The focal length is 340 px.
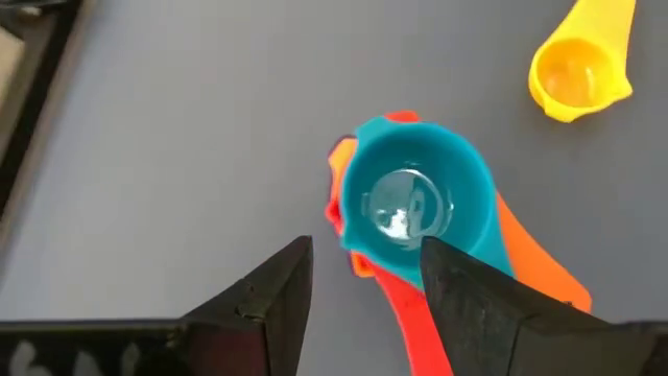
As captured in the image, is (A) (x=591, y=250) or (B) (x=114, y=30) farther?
(B) (x=114, y=30)

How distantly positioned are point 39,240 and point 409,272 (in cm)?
24.0

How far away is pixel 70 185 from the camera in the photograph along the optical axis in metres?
0.222

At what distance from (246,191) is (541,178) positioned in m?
0.173

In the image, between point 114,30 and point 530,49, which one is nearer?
point 530,49

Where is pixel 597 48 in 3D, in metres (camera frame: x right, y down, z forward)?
(0.142, -0.077, 0.181)

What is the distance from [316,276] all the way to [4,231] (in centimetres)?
21.3

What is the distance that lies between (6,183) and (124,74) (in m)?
0.107

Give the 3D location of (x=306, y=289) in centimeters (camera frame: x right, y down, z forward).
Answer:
(-0.8, 2.7, 9.2)

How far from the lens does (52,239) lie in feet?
0.712

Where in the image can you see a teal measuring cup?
[419, 198]

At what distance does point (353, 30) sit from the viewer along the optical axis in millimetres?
217

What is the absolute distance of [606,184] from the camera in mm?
186

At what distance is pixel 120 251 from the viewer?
0.210 meters

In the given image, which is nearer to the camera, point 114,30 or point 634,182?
point 634,182

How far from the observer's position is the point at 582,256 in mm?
182

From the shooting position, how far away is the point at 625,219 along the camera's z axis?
0.183 m

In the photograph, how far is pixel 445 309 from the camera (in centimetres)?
8.7
